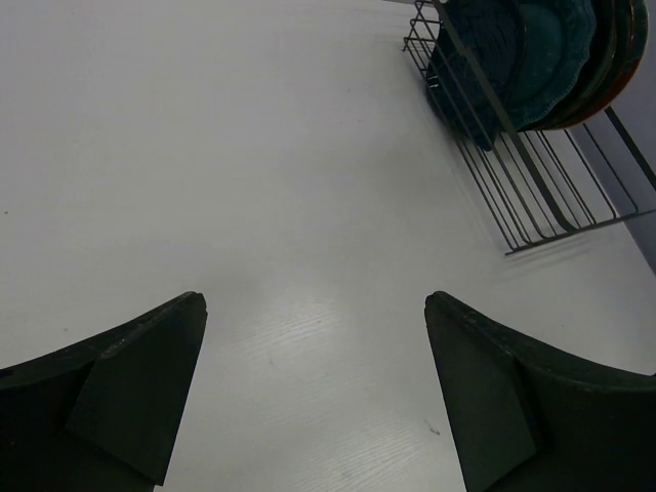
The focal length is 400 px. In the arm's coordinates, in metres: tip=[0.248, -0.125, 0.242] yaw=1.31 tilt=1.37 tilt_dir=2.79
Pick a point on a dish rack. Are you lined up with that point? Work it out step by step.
Dish rack: pixel (543, 194)
Where the gripper would land if lowered straight down: (224, 383)
Gap right in the picture: about 0.339 m
Gap up in the picture: about 0.221 m
Picture right, in the arm's axes = (cos(yaw), sin(yaw)) = (cos(1.31), sin(1.31)) = (0.258, 0.966)
Picture up, in the arm's axes = (-sin(yaw), cos(yaw)) = (-0.966, 0.258)
Move = gap right * picture right + gap up * picture up = 0.339 * (0.258, 0.966) + 0.221 * (-0.966, 0.258) = (-0.126, 0.384) m
Target = tip + move = (0.248, -0.125) + (-0.126, 0.384) = (0.122, 0.259) m
Distance to move = sqrt((-0.126)^2 + 0.384^2) = 0.404 m
Lined up (within 0.02 m)? 0.404 >= 0.02, so no
